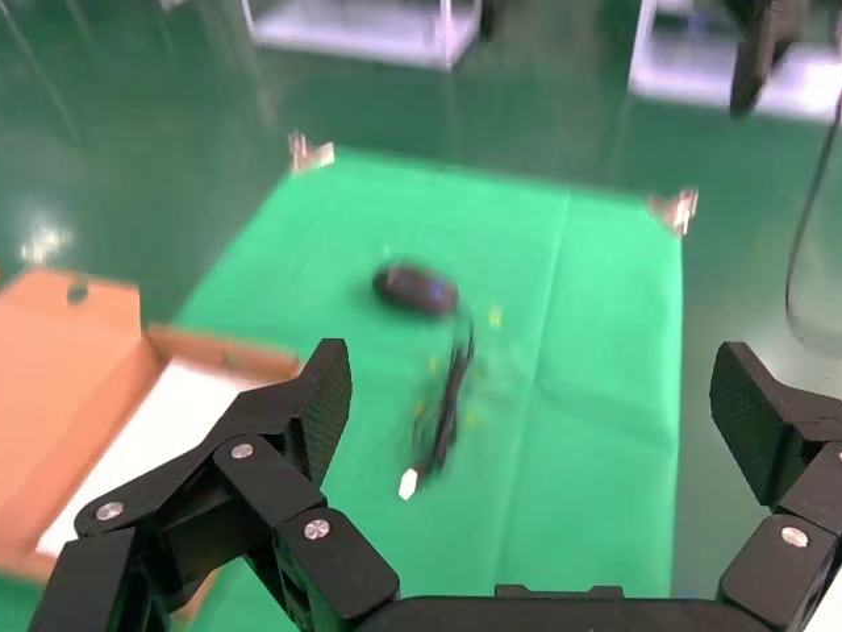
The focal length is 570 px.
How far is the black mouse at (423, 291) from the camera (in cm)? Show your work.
Real span ≈ 10.1 cm
Endpoints: (375, 277), (457, 301)
Apparent span = sqrt((457 - 375)^2 + (301 - 277)^2) = 85 px
Depth = focal length * real span / apparent span = 570 * 10.1 / 85 = 67.7 cm
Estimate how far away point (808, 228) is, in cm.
186.4
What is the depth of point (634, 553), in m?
0.502
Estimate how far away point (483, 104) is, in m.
2.341
